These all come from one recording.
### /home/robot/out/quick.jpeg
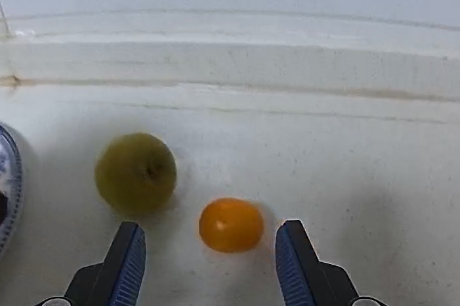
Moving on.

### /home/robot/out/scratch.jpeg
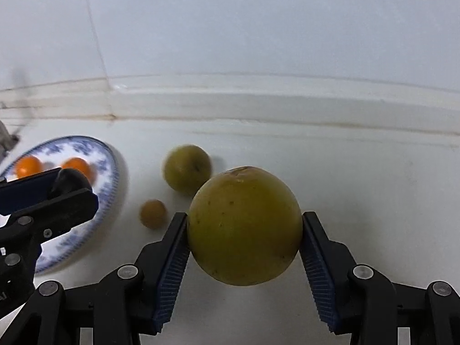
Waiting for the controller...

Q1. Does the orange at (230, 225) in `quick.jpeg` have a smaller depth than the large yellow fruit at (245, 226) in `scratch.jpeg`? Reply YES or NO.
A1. NO

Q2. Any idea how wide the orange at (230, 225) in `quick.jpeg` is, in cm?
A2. 3.7 centimeters

